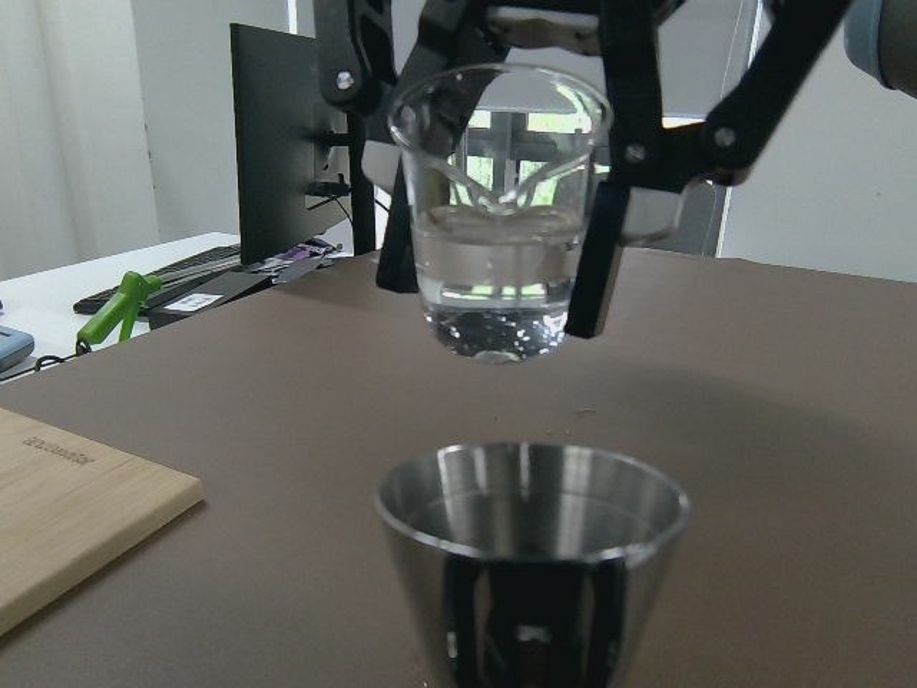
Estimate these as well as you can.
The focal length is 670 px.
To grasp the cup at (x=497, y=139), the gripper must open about 4.2 centimeters.
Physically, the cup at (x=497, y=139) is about 6.6 centimeters in length.
